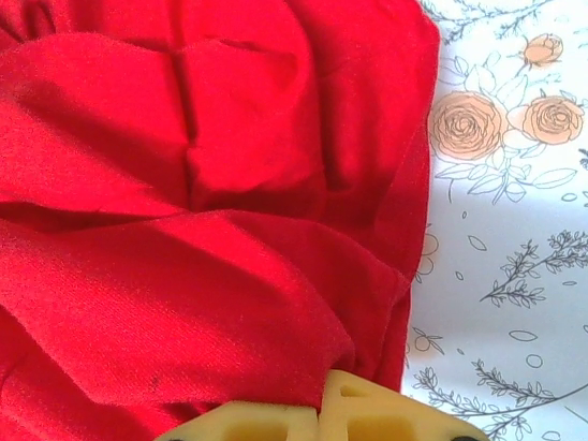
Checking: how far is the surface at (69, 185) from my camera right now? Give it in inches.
Estimated at 7.2 inches.
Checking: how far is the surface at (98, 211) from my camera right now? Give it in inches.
Estimated at 7.1 inches.
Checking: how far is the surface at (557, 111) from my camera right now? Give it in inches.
Estimated at 7.9 inches.
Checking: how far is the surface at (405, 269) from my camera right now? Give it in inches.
Estimated at 7.5 inches.
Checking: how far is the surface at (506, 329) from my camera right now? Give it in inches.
Estimated at 7.1 inches.
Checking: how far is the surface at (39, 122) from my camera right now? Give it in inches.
Estimated at 7.5 inches.
